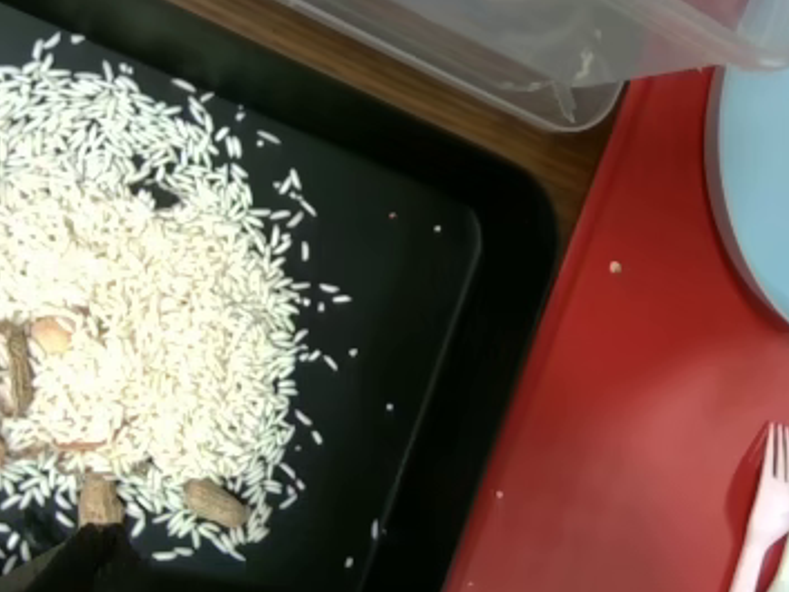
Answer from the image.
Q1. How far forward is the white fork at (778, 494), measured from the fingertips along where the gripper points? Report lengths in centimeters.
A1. 18.6 cm

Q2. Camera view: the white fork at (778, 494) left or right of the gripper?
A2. Right

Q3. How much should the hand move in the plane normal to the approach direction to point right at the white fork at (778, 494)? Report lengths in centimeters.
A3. Right 13.1 cm, down 14.9 cm

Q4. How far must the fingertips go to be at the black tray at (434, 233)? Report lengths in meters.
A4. 0.170 m

